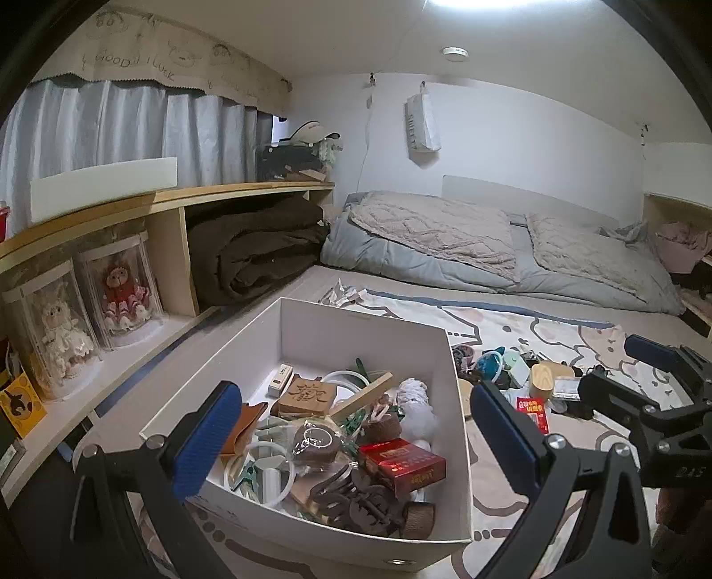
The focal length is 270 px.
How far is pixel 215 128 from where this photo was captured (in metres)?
0.778

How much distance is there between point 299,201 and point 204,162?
15.66 inches

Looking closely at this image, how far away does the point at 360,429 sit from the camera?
11.89 inches

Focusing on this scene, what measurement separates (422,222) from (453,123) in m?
0.631

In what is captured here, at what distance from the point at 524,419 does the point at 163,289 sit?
686 mm

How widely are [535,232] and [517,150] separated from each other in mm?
451

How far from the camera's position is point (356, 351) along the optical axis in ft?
1.408

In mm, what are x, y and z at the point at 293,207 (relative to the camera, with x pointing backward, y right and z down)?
(-858, -200, -328)

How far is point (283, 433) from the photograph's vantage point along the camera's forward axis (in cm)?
26.6

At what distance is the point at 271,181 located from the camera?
1.182 m

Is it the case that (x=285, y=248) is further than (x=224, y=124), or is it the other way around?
(x=224, y=124)

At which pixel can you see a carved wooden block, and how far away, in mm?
[307, 394], 351 mm

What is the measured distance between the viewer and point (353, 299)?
0.693m

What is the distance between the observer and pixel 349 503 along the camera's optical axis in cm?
18.6

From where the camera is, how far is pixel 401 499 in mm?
204

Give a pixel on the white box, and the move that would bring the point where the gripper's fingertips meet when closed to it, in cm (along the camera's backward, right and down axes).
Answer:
(365, 328), offset (-28.1, 1.8, -0.2)

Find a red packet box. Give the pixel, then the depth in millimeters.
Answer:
(403, 461), 222 millimeters

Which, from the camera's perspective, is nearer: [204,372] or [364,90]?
[204,372]

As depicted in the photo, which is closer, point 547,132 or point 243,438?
point 243,438

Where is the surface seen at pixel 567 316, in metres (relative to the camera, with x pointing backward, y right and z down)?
(-0.738, 0.742, 0.036)
